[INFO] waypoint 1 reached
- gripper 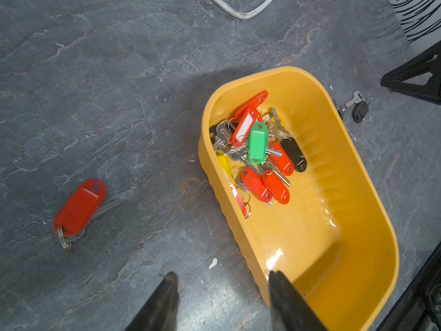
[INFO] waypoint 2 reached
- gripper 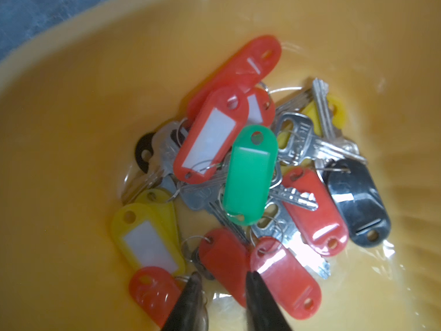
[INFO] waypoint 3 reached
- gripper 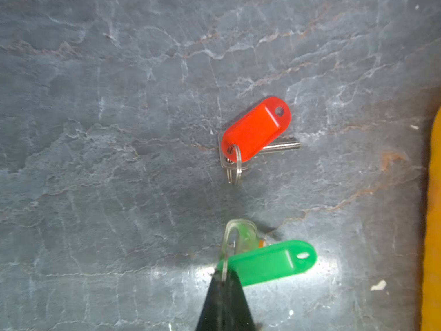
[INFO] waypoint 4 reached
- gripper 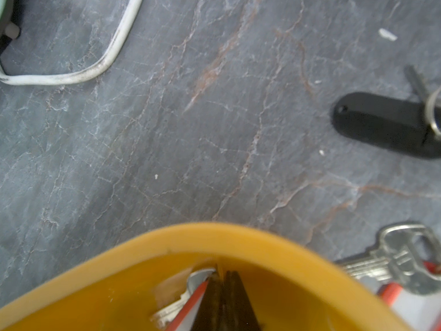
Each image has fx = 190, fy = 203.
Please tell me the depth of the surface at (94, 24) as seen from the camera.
16.8 cm

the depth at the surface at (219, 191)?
11.2 cm

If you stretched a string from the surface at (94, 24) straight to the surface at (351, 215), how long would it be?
22.9 cm

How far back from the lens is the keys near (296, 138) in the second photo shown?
10.1 cm

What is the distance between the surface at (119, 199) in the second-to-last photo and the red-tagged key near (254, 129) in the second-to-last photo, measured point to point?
9.4 cm

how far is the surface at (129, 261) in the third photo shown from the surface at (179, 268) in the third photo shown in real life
3.2 cm

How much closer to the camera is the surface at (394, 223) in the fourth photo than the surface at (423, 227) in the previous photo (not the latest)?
4.7 cm

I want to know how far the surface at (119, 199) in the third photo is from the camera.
12.3 cm

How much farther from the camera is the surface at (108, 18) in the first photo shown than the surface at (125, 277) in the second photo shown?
12.3 cm

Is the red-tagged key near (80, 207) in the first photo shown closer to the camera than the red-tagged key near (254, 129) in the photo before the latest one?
no

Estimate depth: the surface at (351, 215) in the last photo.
9.0 cm

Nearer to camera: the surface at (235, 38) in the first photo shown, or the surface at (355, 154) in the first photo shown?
the surface at (355, 154) in the first photo shown

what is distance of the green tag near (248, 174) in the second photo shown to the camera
9.7 cm

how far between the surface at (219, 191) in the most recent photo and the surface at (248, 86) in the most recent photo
6.0 cm

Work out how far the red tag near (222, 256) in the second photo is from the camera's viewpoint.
10.1 cm

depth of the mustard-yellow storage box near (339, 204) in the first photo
25.1 cm

